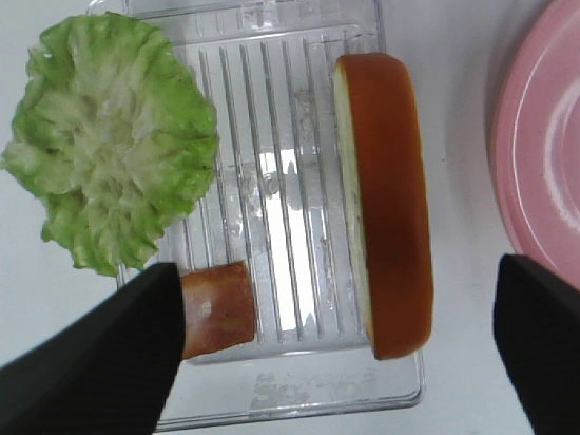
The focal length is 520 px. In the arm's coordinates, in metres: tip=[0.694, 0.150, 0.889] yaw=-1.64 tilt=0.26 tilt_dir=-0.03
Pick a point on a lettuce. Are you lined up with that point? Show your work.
Lettuce: pixel (113, 144)
Where the gripper would land: (332, 187)
Gap right in the picture ≈ -0.099 m
Gap up in the picture ≈ 0.024 m
Picture right, in the arm's axes = (cos(yaw), sin(yaw)) = (cos(-1.64), sin(-1.64)) = (-0.069, -0.998)
Picture up, in the arm's axes = (-sin(yaw), cos(yaw)) = (0.998, -0.069)
Move = gap right × picture right + gap up × picture up = -0.099 × (-0.069, -0.998) + 0.024 × (0.998, -0.069) = (0.031, 0.097) m
Target = tip + move = (0.694, 0.150) + (0.031, 0.097) = (0.725, 0.247) m
Length of the move = √(0.031² + 0.097²) = 0.102 m
Lined up (within 0.02 m)? 0.102 ≥ 0.02, so no
